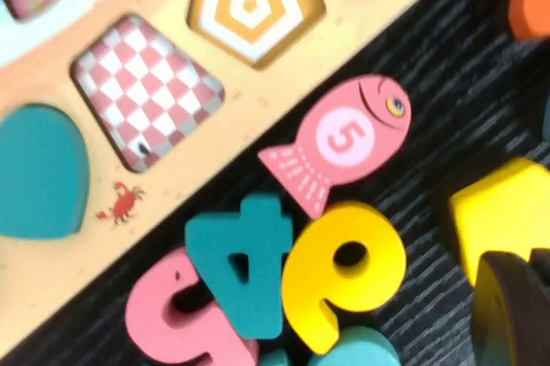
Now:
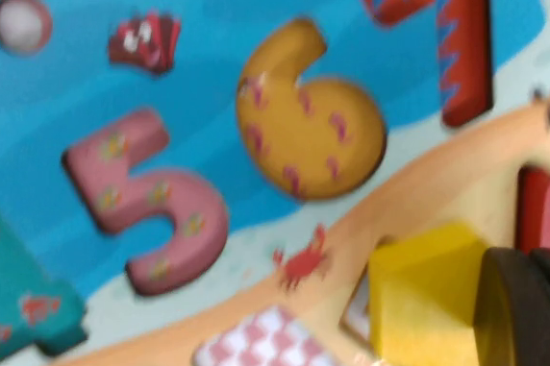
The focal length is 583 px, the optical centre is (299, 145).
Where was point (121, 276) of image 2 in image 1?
[0, 3]
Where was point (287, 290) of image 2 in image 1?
out of view
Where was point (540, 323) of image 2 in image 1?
on the gripper
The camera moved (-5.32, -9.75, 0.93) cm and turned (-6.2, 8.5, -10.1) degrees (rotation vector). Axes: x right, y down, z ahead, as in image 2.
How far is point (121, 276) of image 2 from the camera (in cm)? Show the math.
In image 1: (0, 3)
Lens distortion: small
Without the rotation = (0, 3) rotated by (6.2, -8.5, 10.1) degrees = (-93, -149)
Parallax in y = -149 - 276 = -425 px
Pixels from centre = -149 - 145 = -294 px
Depth = (focal length · move down - pixels from centre · move ahead) / parallax = (583 · (-9.75) - (-294) · 0.93) / (-425) = (-5684.25 - (-273.42)) / (-425) = -5410.83 / (-425) = 12.7 cm
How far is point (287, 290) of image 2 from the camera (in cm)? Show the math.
In image 1: out of view, so can't triangulate
Estimated depth ≈ 13.2 cm
